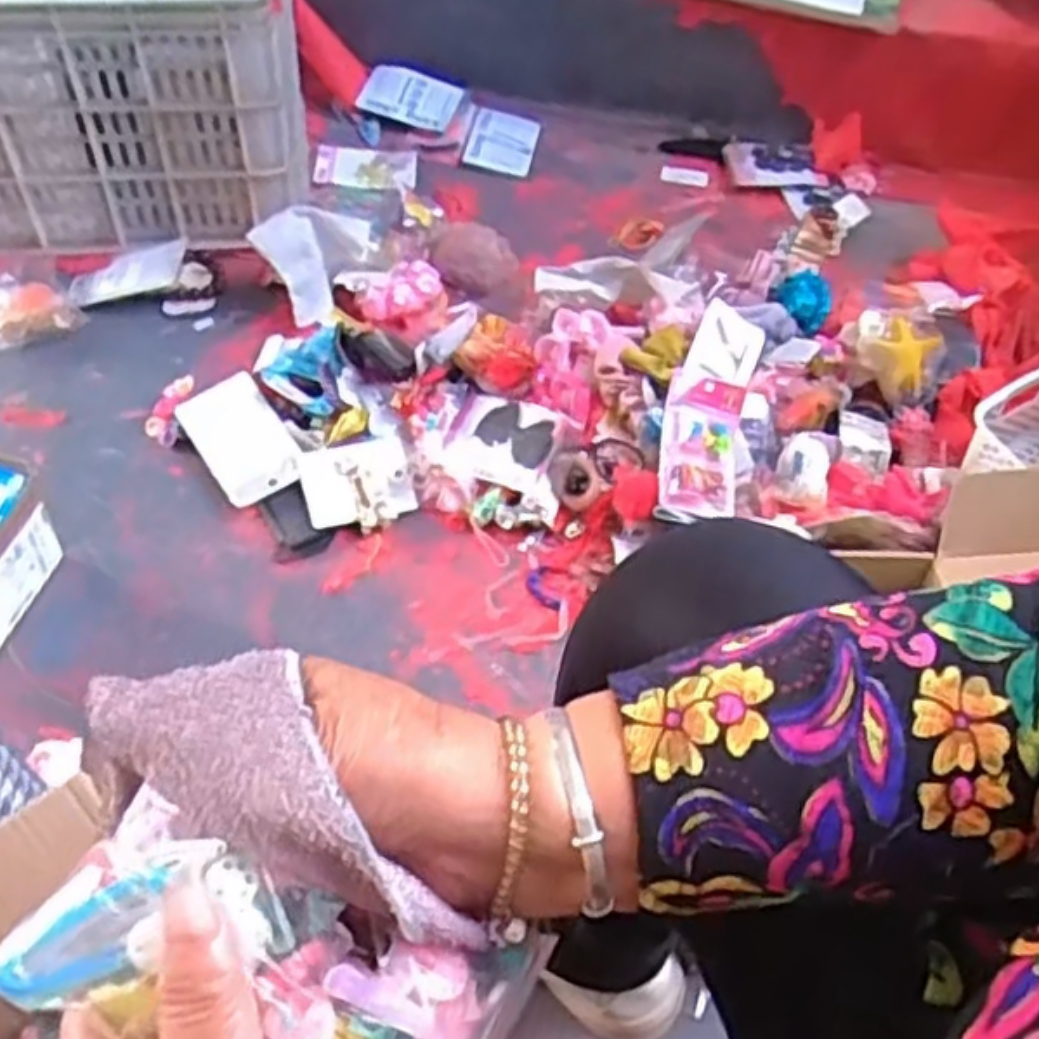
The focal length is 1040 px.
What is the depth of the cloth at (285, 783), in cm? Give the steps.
Opposite edges: (90, 681), (488, 945)
True size ≈ 14.4 cm
Apparent size = √((488 − 90)² + (945 − 681)²) = 478 px
Distance from the camera = focal length × true size ÷ apparent size = 1040 × 14.4 ÷ 478 = 31.3 cm
